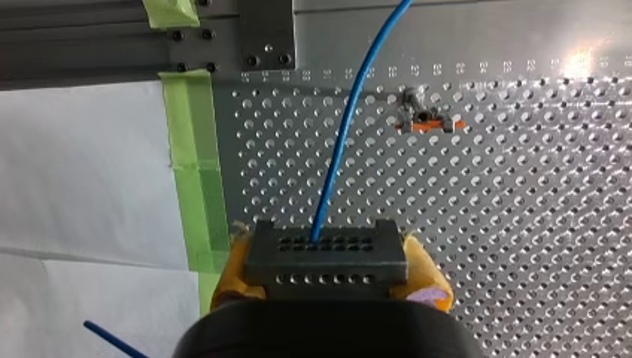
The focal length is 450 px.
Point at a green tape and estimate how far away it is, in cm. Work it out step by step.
Pixel: (187, 90)
Endpoints: (184, 73), (212, 272)
Size in the image = sqrt((212 - 184)^2 + (272 - 73)^2) = 201 px
True size ≈ 21.5 cm
Depth = focal length * true size / size in the image = 450 * 21.5 / 201 = 48.1 cm
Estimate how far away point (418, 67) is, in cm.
40.9
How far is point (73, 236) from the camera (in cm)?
52.1
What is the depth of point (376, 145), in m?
0.435
